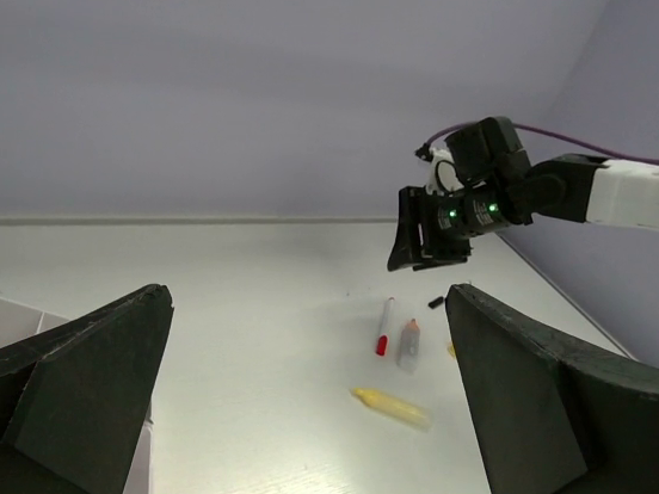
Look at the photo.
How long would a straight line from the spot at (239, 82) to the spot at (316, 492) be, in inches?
21.8 inches
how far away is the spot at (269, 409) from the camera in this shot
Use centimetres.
52.2 centimetres
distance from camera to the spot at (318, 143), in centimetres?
81.3 centimetres
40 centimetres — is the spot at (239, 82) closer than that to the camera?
No
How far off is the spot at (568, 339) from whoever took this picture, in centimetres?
9.6 centimetres
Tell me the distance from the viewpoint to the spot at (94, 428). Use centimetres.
10.3 centimetres
